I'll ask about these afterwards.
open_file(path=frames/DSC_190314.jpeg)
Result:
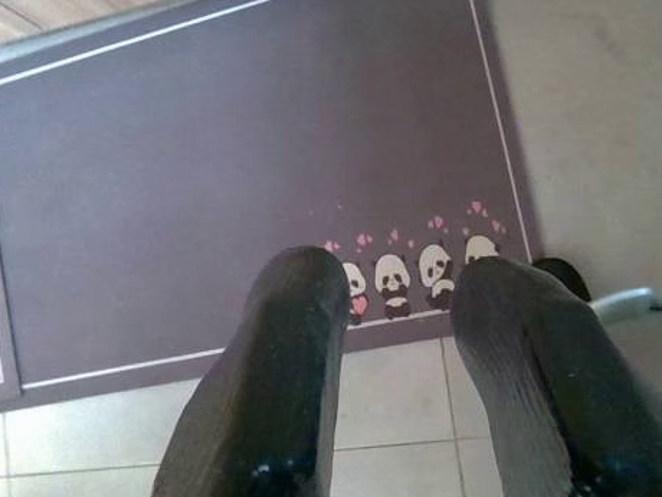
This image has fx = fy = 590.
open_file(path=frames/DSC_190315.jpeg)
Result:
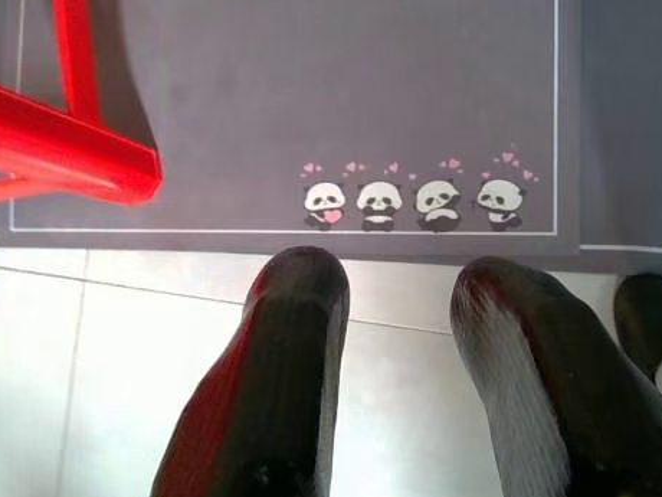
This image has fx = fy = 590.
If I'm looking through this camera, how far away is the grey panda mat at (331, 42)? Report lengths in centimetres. About 75.6 cm
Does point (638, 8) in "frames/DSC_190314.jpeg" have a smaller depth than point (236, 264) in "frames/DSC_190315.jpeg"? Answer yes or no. Yes
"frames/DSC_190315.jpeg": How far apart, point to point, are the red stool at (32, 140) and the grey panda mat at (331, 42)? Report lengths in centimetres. About 37.1 cm
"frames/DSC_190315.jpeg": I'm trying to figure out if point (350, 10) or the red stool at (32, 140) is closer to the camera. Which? The red stool at (32, 140)
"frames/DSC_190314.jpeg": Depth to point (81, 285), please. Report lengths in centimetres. About 80.9 cm
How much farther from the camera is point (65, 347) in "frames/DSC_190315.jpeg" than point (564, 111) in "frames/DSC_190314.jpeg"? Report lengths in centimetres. 24.4 cm
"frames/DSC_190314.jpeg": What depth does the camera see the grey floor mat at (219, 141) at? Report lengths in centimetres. About 75.7 cm
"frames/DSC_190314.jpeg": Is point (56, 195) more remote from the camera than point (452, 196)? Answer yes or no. Yes
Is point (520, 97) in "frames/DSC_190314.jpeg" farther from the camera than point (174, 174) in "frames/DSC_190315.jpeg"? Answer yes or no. No
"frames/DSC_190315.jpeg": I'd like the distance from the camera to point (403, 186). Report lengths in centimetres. About 71.3 cm
